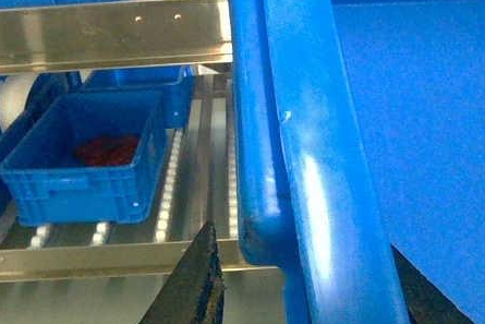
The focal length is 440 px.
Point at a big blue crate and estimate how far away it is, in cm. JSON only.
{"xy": [53, 188], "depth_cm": 98.8}
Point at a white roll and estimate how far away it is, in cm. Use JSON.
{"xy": [17, 85], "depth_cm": 126.0}
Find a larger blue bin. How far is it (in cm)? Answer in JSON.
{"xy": [416, 0], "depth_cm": 31.6}
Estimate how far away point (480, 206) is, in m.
0.247
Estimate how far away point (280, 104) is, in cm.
8.9
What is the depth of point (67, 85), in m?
1.480
